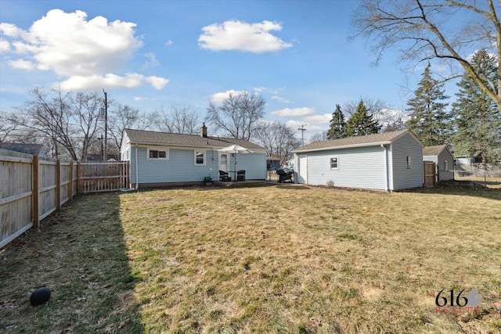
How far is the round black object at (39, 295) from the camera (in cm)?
246.3
